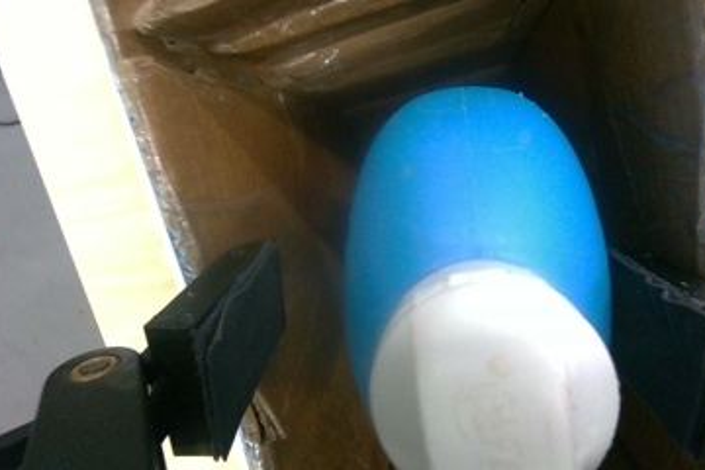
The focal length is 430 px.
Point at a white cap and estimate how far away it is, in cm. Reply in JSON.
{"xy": [496, 382], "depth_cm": 5.0}
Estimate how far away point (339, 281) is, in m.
0.161
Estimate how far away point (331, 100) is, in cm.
19.0
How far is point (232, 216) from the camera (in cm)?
10.3
